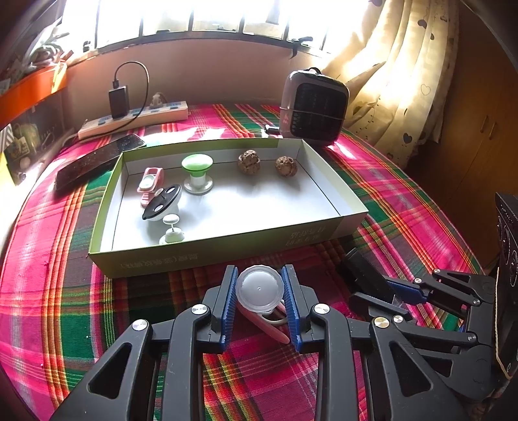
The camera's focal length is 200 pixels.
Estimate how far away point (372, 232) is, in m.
0.208
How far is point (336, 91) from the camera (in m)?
0.262
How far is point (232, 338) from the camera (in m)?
0.117
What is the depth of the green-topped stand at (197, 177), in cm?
21.5
